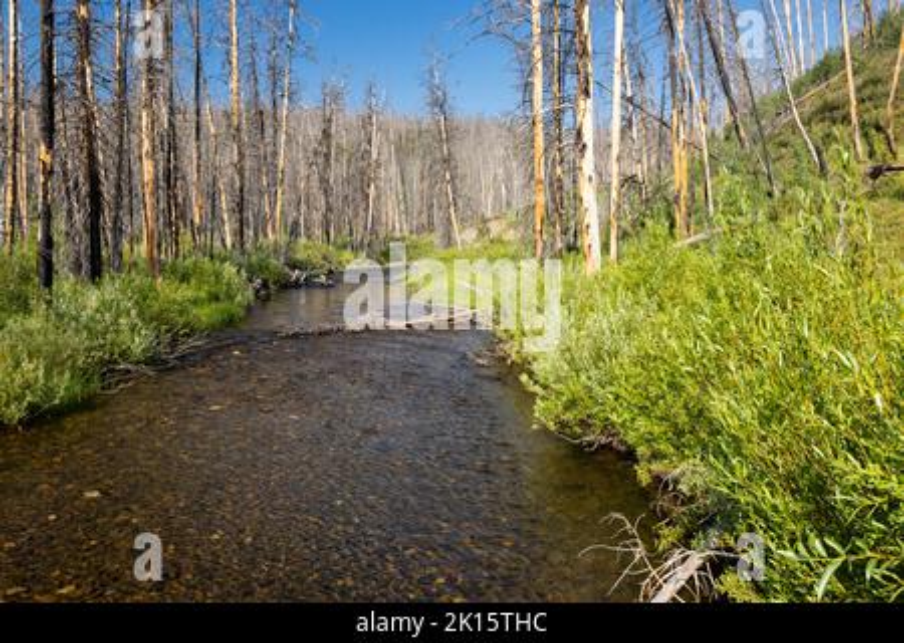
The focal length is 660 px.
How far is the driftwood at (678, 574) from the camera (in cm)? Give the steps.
Edges: (704, 552), (655, 603)
Physical span ≈ 41.3 cm
Apparent span = √((704 - 655)² + (603 - 552)²) = 71 px
Distance = focal length × physical span / apparent span = 660 × 41.3 / 71 = 383.9 cm
